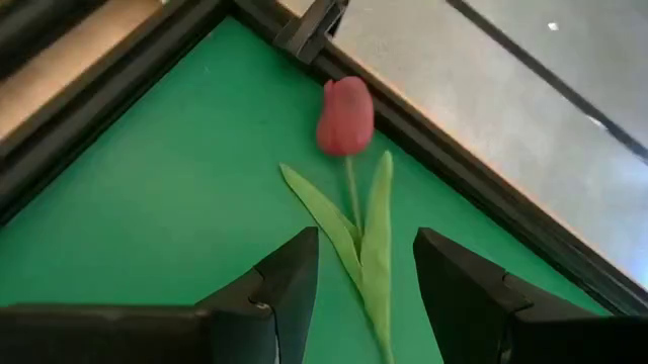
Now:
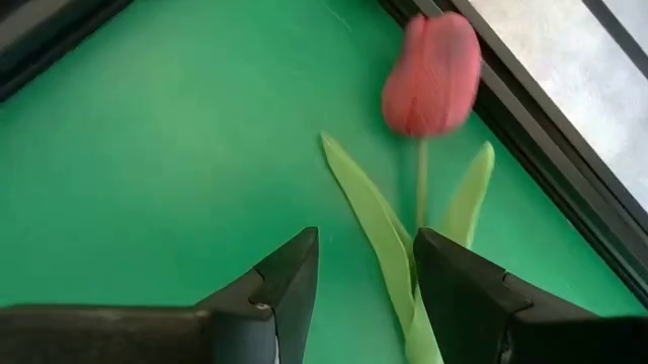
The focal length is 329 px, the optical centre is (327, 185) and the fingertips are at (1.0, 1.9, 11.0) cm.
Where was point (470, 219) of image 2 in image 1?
[385, 205]
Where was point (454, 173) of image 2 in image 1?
[369, 174]
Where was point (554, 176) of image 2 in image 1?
[438, 163]
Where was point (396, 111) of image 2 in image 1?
[325, 141]
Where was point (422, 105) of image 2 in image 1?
[340, 135]
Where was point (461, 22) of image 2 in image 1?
[355, 82]
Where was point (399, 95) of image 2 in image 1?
[325, 131]
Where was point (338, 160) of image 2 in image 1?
[293, 178]
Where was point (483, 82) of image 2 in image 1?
[379, 113]
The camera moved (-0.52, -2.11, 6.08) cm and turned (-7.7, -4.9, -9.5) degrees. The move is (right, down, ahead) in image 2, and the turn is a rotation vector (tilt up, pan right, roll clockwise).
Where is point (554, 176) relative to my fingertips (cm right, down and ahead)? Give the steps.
In image 1: (438, 163)
Lens distortion: small
With the camera's turn undone = (438, 163) rotated by (7.7, 4.9, 9.5) degrees = (478, 139)
Shift in x = 478 - 554 = -76 px
Pixels from centre = 478 - 327 = 151 px
Depth = (focal length * move right - pixels from centre * move ahead) / shift = (329 * (-0.52) - 151 * 6.08) / (-76) = (-171.08 - 918.08) / (-76) = -1089.16 / (-76) = 14.3 cm
Right of the camera = (x - centre x) * depth / focal length = (554 - 327) * 14.3 / 329 = 9.9 cm
Down from the camera = (y - centre y) * depth / focal length = (176 - 185) * 14.3 / 329 = -0.4 cm
From the fingertips = (right, down, depth) - fingertips = (9.9, -0.4, 14.3) - (1.0, 1.9, 11.0) = (8.9, -2.3, 3.3) cm
If I closed now, would that point be between the fingertips? no
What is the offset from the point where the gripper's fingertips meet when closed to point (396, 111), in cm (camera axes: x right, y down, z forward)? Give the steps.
In image 1: (325, 141)
Lens distortion: small
With the camera's turn undone = (325, 141) rotated by (7.7, 4.9, 9.5) degrees = (365, 97)
Shift in x = 365 - 396 = -31 px
Pixels from centre = 365 - 327 = 38 px
Depth = (focal length * move right - pixels from centre * move ahead) / shift = (329 * (-0.52) - 38 * 6.08) / (-31) = (-171.08 - 231.04) / (-31) = -402.12 / (-31) = 13.0 cm
Right of the camera = (x - centre x) * depth / focal length = (396 - 327) * 13.0 / 329 = 2.7 cm
Down from the camera = (y - centre y) * depth / focal length = (111 - 185) * 13.0 / 329 = -2.9 cm
From the fingertips = (right, down, depth) - fingertips = (2.7, -2.9, 13.0) - (1.0, 1.9, 11.0) = (1.7, -4.8, 2.0) cm
If I closed now, would that point be between the fingertips? no
